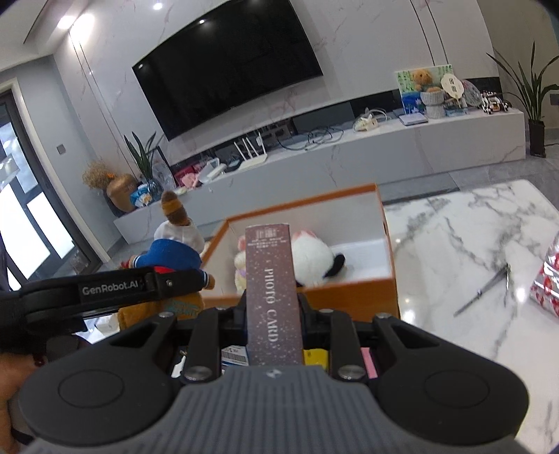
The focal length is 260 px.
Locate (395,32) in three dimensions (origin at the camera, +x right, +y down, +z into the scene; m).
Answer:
(0.709, -1.199, 1.070)

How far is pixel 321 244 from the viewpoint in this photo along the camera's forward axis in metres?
0.419

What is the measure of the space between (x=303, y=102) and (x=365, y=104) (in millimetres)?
397

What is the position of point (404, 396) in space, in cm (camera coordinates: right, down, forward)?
(2.9, 3.6, 4.5)

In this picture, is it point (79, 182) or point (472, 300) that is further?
point (79, 182)

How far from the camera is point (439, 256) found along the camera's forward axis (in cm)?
37.2

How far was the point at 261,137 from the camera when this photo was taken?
1677mm

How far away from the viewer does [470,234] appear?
1.219ft

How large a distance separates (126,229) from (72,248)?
0.820m

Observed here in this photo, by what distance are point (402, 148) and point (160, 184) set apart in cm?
186.1

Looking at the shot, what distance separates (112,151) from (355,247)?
2.525 metres

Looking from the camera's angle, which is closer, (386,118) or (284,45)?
(284,45)

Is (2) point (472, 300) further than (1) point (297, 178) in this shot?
No

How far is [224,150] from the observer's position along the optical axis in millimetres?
1846

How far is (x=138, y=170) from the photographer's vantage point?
7.084 feet

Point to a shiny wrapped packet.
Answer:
[545,279]

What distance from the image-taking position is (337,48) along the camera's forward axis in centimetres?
124.0

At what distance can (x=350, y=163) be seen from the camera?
142.8 cm

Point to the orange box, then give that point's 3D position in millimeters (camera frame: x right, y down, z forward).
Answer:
[349, 300], at (80, 70, 269)
